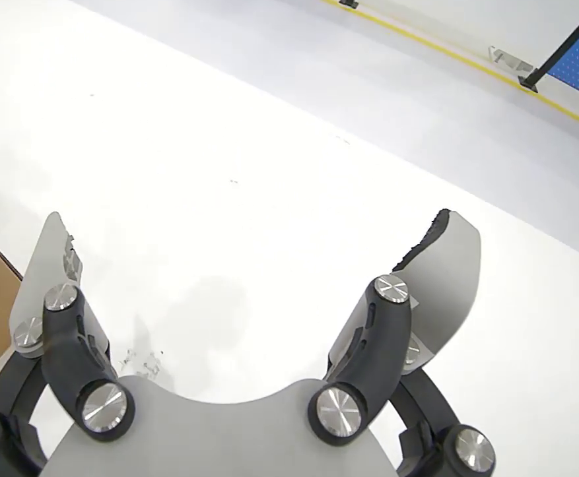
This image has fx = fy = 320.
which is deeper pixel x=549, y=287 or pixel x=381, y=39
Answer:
pixel x=381, y=39
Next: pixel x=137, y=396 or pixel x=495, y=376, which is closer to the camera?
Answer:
pixel x=137, y=396
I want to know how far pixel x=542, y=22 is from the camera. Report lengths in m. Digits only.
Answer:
1.95
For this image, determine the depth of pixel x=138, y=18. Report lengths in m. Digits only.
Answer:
1.45
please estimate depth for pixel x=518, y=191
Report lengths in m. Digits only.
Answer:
1.61
